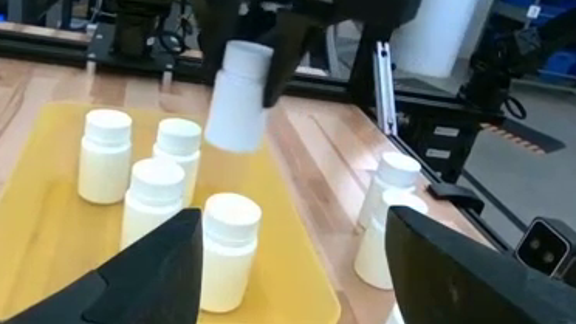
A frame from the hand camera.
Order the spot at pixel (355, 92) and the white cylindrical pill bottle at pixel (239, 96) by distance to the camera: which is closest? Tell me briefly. Looks like the white cylindrical pill bottle at pixel (239, 96).
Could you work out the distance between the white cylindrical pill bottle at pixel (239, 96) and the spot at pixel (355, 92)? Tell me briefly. Estimated: 0.510 metres.
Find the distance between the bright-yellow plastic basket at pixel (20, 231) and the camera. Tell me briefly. 0.327 metres.
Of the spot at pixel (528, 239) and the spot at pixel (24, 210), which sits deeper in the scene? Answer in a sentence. That's the spot at pixel (528, 239).
